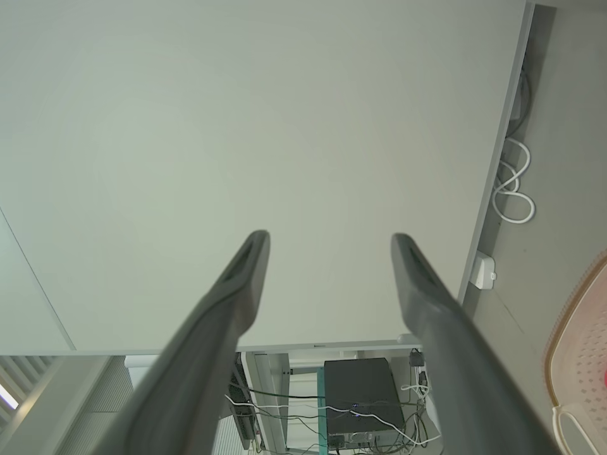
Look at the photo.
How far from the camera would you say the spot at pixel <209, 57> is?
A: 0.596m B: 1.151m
A
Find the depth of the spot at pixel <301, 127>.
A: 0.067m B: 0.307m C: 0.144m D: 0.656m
D
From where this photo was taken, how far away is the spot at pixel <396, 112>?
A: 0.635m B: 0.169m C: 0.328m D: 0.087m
A
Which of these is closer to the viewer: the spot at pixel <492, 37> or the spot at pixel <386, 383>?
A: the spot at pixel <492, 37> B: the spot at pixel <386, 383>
A
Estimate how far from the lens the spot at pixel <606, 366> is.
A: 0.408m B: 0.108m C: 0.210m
A
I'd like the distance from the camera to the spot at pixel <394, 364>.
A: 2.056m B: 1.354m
A
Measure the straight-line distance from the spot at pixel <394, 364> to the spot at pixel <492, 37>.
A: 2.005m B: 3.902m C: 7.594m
A
